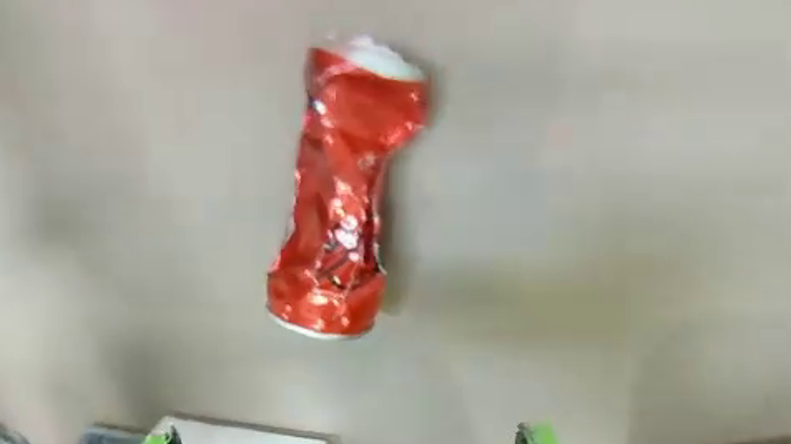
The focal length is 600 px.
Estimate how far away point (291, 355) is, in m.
0.326
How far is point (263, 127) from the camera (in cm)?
30.3
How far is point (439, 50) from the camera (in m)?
0.262
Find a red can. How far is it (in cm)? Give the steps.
Position in the image: (338, 210)
Edge pixels: (322, 337), (375, 44)
Span in the image = √((375 − 322)² + (337 − 44)²) = 298 px
Real span ≈ 12.9 cm
Distance = focal length × real span / span in the image = 600 × 12.9 / 298 = 26.0 cm
